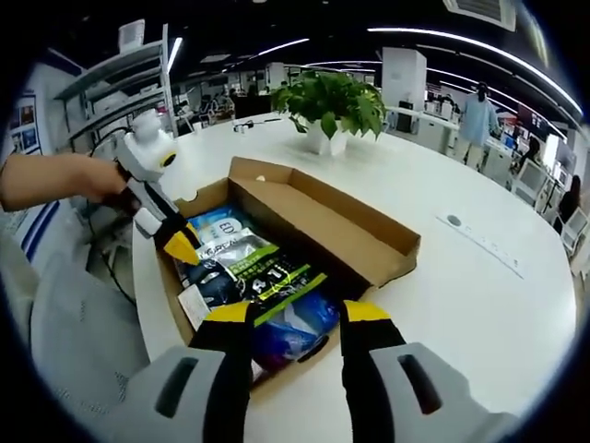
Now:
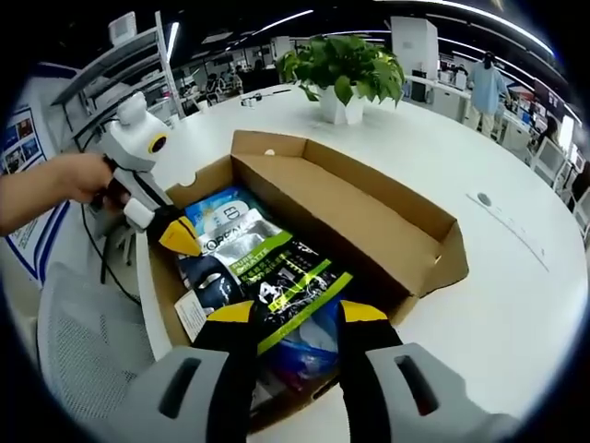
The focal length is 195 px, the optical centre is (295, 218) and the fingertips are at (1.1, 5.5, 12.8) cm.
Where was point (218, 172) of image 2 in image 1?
[216, 191]
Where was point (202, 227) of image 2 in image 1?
[200, 238]
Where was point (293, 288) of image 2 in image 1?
[280, 283]
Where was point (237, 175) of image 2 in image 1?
[232, 196]
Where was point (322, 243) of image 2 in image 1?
[304, 252]
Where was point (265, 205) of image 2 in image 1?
[256, 221]
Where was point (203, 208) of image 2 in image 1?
[200, 222]
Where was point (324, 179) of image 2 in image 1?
[308, 203]
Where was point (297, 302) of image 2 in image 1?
[282, 293]
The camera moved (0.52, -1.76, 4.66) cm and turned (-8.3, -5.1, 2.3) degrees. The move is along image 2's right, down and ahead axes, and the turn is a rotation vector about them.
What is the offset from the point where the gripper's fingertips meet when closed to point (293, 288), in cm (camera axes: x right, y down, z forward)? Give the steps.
Same point in image 1: (280, 283)
Lens distortion: small
With the camera's turn undone = (280, 283) rotated by (8.3, 5.1, -2.3) degrees = (300, 253)
Parallax in y = 253 - 288 = -35 px
Pixels from centre = 253 - 218 = 35 px
Depth = (focal length * move down - pixels from centre * move ahead) / parallax = (195 * (-1.76) - 35 * 4.66) / (-35) = (-343.2 - 163.1) / (-35) = -506.3 / (-35) = 14.5 cm
Right of the camera ≈ -0.2 cm
Down from the camera ≈ 5.5 cm
From the fingertips = (right, down, depth) - fingertips = (-0.2, 5.5, 14.5) - (1.1, 5.5, 12.8) = (-1.3, 0.0, 1.7) cm
Is that point where the fingertips would close? no
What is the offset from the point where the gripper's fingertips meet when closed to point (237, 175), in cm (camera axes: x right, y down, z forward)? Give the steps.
Same point in image 1: (232, 196)
Lens distortion: small
With the camera's turn undone = (232, 196) rotated by (8.3, 5.1, -2.3) degrees = (248, 170)
Parallax in x = 248 - 237 = 11 px
Pixels from centre = 248 - 295 = -47 px
Depth = (focal length * move right - pixels from centre * move ahead) / parallax = (195 * 0.52 - (-47) * 4.66) / 11 = (101.4 - (-219.02)) / 11 = 320.42 / 11 = 29.1 cm
Right of the camera ≈ -9.1 cm
Down from the camera ≈ -6.7 cm
From the fingertips = (right, down, depth) - fingertips = (-9.1, -6.7, 29.1) - (1.1, 5.5, 12.8) = (-10.2, -12.2, 16.3) cm
Is that point where the fingertips would close? no
